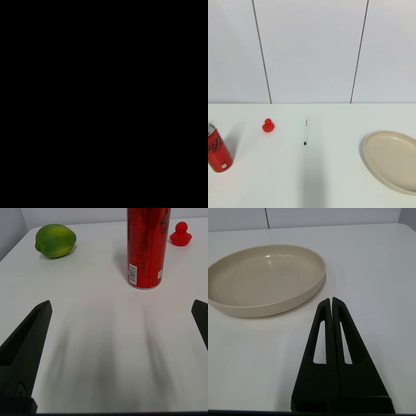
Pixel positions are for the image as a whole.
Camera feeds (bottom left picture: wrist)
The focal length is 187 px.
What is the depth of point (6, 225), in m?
0.48
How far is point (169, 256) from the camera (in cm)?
38.5
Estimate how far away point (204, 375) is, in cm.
19.1
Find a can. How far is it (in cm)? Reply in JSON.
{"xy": [146, 248], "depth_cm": 25.7}
